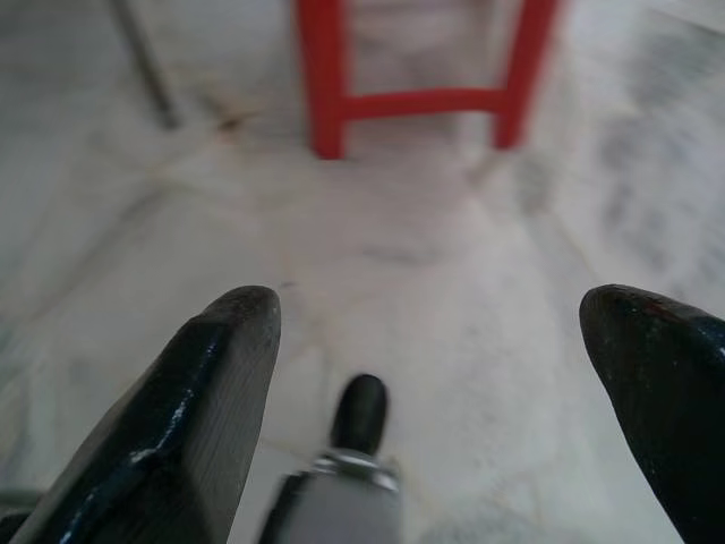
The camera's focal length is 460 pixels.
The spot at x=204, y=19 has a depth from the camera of 84.8 centimetres.
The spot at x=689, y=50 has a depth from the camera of 82.7 centimetres.
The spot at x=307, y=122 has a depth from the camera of 82.8 centimetres.
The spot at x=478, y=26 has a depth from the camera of 83.1 centimetres.
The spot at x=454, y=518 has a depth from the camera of 59.9 centimetres.
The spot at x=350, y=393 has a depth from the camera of 53.2 centimetres.
